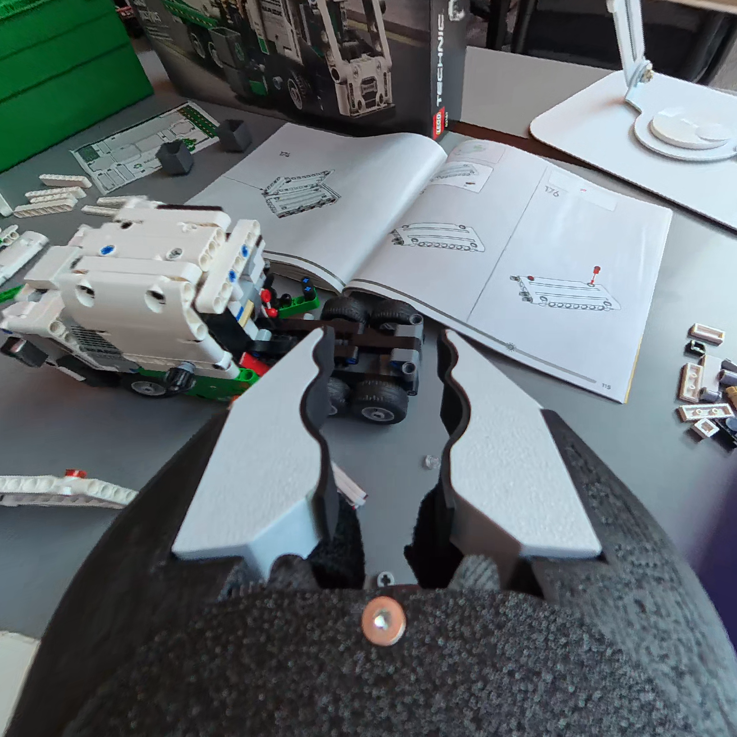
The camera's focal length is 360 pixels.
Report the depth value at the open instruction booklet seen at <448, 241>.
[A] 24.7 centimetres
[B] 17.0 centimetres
A

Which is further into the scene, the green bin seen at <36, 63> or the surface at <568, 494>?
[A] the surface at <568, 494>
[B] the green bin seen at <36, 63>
B

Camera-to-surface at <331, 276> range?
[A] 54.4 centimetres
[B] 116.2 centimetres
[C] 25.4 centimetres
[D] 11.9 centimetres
C

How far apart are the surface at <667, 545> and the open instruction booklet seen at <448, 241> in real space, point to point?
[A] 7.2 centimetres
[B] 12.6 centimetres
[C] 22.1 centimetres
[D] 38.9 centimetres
C

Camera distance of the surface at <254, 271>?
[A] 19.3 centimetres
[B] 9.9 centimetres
A

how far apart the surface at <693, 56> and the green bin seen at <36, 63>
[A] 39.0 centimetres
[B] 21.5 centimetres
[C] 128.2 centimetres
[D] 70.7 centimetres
C

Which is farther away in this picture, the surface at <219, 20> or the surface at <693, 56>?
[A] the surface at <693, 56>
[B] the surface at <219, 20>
A

